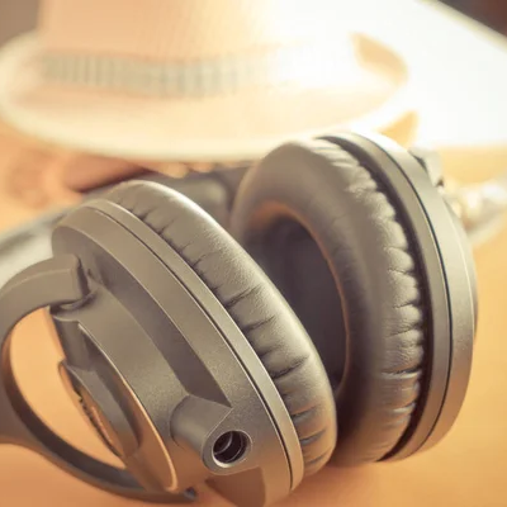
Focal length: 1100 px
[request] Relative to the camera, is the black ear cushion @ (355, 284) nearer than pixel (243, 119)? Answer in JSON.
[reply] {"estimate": true}
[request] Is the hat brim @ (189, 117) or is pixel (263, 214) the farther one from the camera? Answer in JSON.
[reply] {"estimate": "hat brim @ (189, 117)"}
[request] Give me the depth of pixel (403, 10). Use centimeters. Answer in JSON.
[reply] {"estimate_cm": 68.9}
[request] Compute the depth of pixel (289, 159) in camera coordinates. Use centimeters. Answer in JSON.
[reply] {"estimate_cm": 39.4}
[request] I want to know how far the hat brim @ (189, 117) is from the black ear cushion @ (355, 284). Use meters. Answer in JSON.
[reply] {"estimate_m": 0.217}
